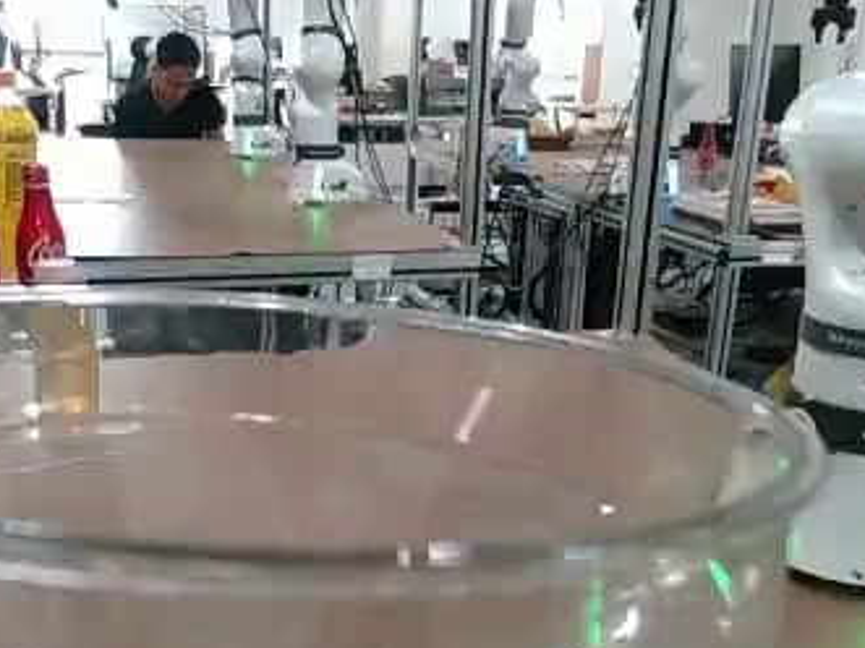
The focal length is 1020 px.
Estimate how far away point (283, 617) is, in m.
0.092
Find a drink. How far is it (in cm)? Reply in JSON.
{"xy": [37, 244], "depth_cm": 104.9}
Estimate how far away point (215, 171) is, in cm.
292.9
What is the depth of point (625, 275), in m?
1.480
